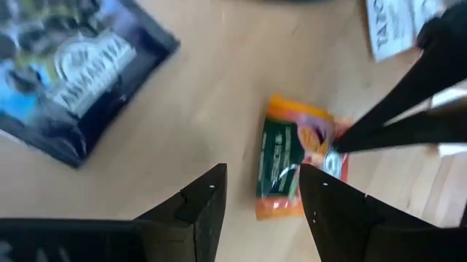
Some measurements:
the dark blue-black sachet near column 73, row 73 horizontal side vs hand: Left
range to the dark blue-black sachet near column 73, row 73: 3.3 inches
